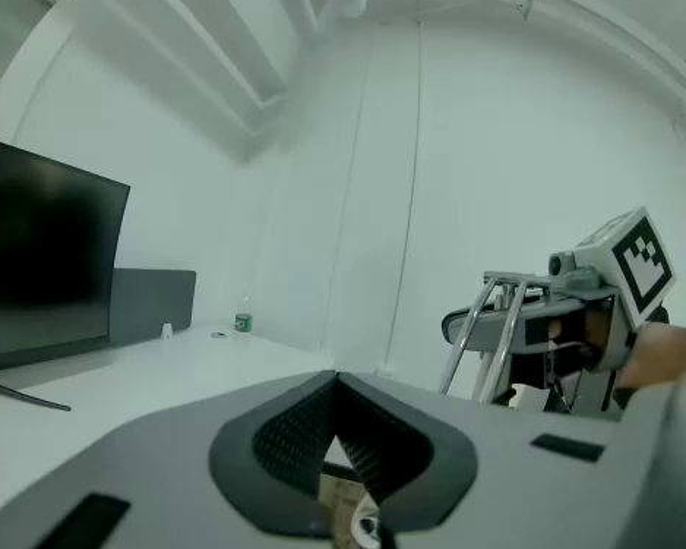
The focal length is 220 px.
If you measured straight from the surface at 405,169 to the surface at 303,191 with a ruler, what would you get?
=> approx 511mm
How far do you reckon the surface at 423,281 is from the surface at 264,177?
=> I get 910mm.
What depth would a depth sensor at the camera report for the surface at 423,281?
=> Roughly 932mm from the viewpoint.
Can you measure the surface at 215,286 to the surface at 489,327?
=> About 1089mm, straight-line.
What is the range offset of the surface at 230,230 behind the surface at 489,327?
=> 863mm.
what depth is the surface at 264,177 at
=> I'd say 1012mm.
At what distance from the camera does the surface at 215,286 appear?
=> Somewhere near 965mm.
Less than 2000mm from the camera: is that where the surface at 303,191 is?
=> yep
